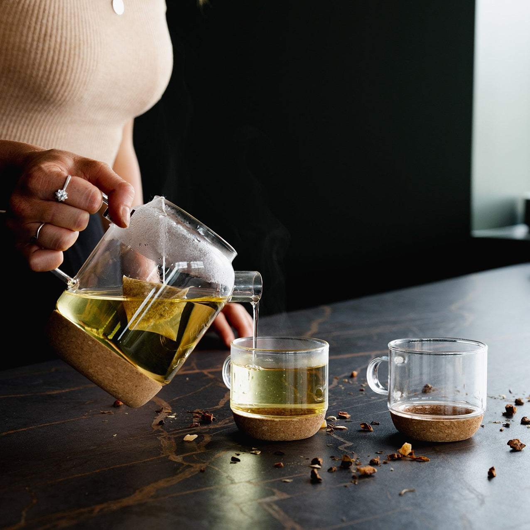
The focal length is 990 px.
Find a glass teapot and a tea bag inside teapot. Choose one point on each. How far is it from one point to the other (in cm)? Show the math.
Glass teapot: pixel (145, 301), depth ≈ 82.7 cm
Tea bag inside teapot: pixel (153, 306), depth ≈ 82.7 cm
Gap across the image ≈ 0.8 cm
Depth gap = 82.7 − 82.7 = 0.0 cm
Total distance = √(gap across the image² + depth gap²) = √(0.8² + 0.0²) = 0.8 cm
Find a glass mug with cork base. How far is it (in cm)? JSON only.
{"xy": [434, 386], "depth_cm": 85.2}
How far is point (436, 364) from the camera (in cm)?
84.3
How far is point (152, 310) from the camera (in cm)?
82.7
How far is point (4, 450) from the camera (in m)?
0.825
